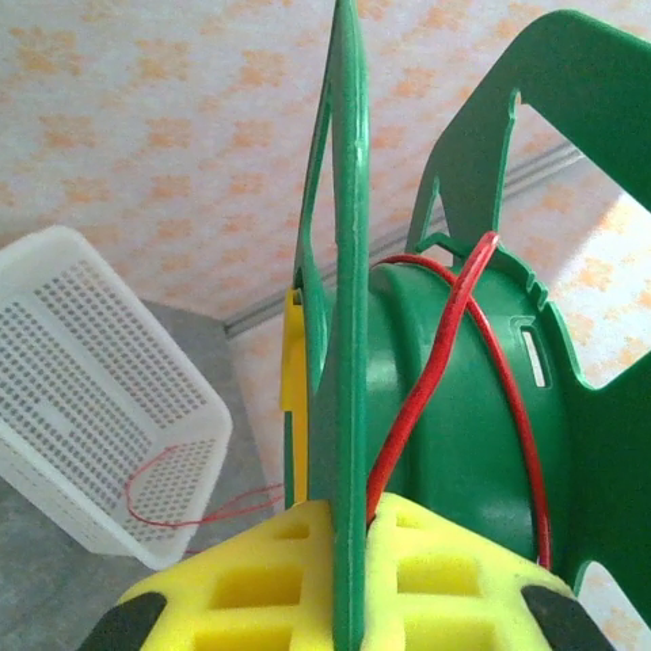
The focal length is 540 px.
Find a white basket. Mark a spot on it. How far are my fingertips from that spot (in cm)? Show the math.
Where the fingertips would meet: pixel (358, 524), depth ≈ 9.4 cm
White basket: pixel (75, 395), depth ≈ 66.1 cm
Forward = object depth − fingertip depth = 66.1 − 9.4 = 56.7 cm
Right of the fingertips ≈ -34.5 cm
Down from the fingertips ≈ 5.1 cm
Distance = √(forward² + right² + down²) = √(56.7² + (-34.5)² + 5.1²) = 66.6 cm
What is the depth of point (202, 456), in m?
0.706
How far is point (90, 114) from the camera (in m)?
0.507
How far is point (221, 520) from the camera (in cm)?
81.3
